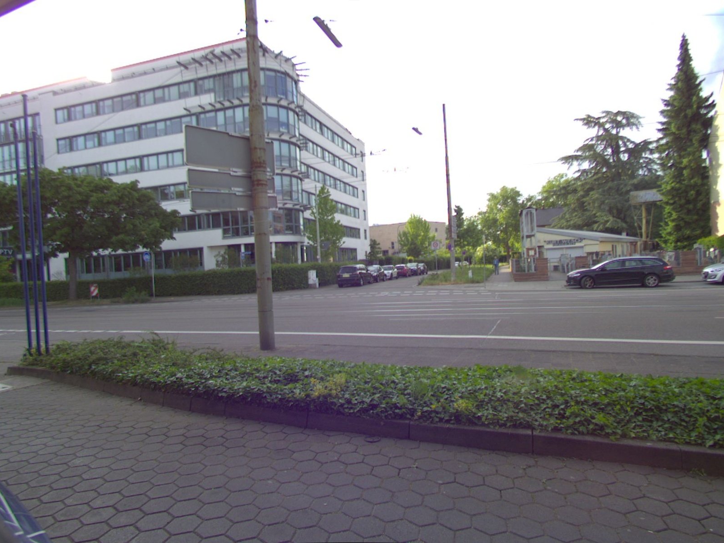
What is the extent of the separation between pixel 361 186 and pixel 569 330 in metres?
63.9

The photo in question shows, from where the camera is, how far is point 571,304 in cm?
1540

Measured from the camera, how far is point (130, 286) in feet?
115

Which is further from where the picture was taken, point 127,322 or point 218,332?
point 127,322

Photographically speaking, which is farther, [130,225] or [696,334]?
[130,225]

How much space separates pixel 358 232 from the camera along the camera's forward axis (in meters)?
70.3

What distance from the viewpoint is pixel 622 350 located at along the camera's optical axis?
8.25m

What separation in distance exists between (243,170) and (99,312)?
20335mm

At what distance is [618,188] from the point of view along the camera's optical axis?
7067cm

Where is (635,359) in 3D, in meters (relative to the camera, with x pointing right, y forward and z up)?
(4.26, 7.10, -1.33)

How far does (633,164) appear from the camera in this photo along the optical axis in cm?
7145

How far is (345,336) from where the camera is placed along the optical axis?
11334 mm

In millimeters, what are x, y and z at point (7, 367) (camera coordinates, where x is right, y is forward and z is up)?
(-7172, 9059, -1879)

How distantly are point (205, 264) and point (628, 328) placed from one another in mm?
38441

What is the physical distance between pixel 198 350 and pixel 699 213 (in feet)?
145

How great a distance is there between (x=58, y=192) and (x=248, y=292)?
13.7 m

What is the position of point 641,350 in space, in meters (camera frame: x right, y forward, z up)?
(4.99, 8.13, -1.37)

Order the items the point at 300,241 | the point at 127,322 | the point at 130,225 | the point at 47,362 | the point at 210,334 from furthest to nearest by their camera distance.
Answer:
the point at 300,241
the point at 130,225
the point at 127,322
the point at 210,334
the point at 47,362

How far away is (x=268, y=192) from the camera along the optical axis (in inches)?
375

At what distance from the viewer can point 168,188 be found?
142 ft

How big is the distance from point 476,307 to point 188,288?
24099 mm

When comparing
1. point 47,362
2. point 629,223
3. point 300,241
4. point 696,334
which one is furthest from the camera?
point 629,223

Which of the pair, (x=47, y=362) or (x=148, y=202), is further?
(x=148, y=202)
